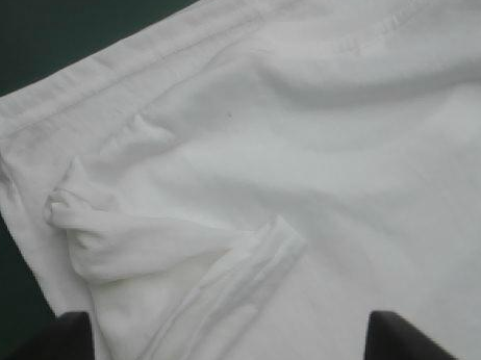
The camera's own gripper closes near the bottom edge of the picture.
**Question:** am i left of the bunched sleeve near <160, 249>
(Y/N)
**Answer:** N

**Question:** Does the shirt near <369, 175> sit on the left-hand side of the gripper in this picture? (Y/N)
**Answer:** N

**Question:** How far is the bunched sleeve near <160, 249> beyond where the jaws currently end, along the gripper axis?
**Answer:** approximately 14.4 centimeters

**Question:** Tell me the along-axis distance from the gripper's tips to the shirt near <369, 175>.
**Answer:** approximately 18.4 centimeters

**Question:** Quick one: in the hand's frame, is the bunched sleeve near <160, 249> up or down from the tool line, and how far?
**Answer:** down: 4.1 centimeters

